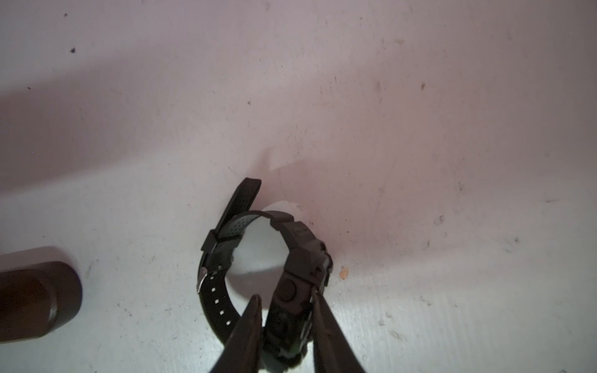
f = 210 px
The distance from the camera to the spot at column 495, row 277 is 0.123 m.
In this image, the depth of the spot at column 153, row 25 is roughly 0.154 m.
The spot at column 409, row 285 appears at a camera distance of 0.129 m.
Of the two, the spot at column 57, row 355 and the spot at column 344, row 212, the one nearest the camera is the spot at column 344, row 212.
